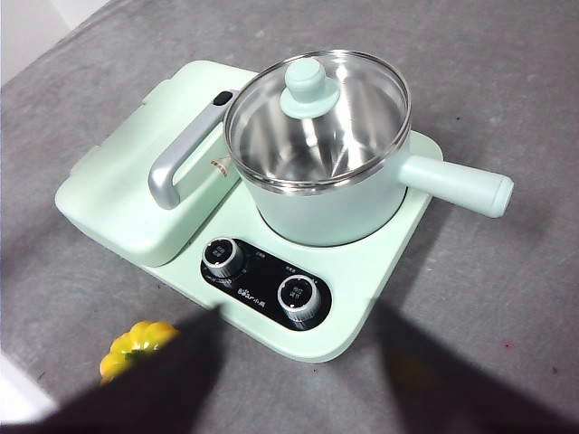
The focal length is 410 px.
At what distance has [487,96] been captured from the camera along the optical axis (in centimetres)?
50.2

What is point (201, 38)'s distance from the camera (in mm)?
723

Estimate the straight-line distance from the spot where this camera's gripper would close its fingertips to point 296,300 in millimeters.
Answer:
209

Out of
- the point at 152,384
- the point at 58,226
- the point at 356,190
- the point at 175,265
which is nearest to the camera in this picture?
the point at 152,384

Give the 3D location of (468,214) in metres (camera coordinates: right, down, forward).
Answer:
(0.175, -0.001, 0.418)

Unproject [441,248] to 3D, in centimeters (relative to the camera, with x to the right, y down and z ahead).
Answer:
(14.3, 3.2, 40.4)

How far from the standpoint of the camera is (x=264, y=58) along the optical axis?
648mm

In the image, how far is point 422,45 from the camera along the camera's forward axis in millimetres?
582

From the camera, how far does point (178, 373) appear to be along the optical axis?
8.5cm

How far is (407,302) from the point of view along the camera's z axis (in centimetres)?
38.1

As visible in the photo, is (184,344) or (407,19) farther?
(407,19)

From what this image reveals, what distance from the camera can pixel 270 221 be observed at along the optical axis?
377mm

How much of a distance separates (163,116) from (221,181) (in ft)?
0.408

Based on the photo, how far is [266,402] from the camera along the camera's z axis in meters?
0.358

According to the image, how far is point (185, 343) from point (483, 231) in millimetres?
375

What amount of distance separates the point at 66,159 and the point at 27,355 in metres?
0.297

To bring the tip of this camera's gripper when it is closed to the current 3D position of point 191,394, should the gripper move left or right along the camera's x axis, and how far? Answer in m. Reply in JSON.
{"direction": "left", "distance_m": 0.025}

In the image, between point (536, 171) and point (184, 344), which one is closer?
point (184, 344)

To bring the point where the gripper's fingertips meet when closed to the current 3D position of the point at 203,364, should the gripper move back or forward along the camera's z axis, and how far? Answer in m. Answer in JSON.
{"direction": "back", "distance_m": 0.021}

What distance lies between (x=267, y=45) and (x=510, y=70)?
363 mm

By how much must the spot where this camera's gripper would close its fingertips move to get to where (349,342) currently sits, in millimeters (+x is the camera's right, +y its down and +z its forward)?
(41, 72, 205)

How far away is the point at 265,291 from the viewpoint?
35.6cm

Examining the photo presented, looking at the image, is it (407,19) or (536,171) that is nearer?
(536,171)

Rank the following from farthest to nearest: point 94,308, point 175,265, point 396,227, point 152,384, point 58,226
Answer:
point 58,226, point 94,308, point 175,265, point 396,227, point 152,384

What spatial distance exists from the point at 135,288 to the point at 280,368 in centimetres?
19.3

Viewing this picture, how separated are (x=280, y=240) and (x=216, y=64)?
258mm

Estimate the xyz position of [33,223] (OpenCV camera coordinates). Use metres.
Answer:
(-0.352, 0.011, 0.549)
